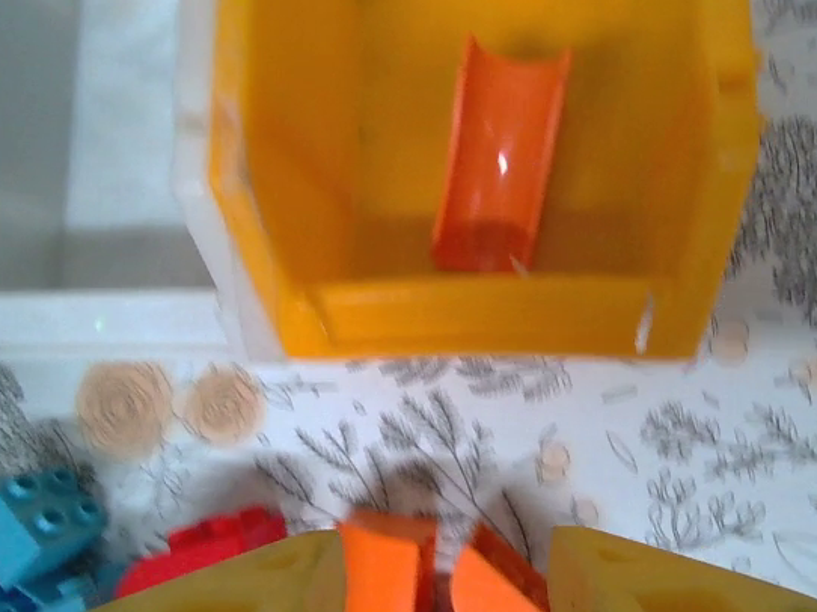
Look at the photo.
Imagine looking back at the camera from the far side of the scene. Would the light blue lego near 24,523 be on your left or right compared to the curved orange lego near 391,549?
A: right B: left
A: right
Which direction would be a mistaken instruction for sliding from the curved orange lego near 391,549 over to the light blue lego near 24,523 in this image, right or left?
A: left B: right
B: right
